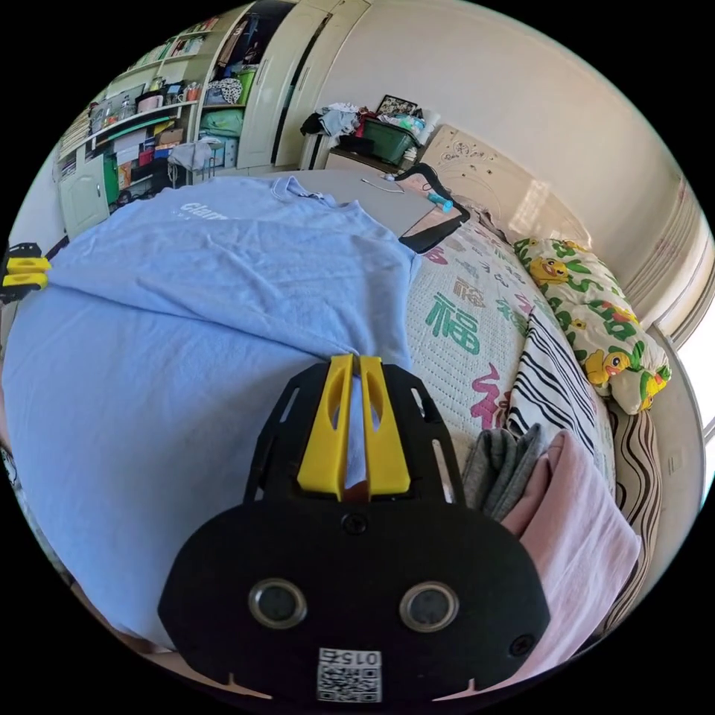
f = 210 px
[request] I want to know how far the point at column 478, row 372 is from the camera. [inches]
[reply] I'd say 11.2 in.
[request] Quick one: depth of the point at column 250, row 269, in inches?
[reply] About 8.7 in from the camera.
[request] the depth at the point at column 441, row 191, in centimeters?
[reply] Depth: 119.8 cm.
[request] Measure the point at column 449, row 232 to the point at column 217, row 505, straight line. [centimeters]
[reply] I'd say 96.9 cm.
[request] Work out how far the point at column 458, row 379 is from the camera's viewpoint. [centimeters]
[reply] Looks like 26.5 cm.
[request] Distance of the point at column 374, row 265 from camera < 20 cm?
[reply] No.
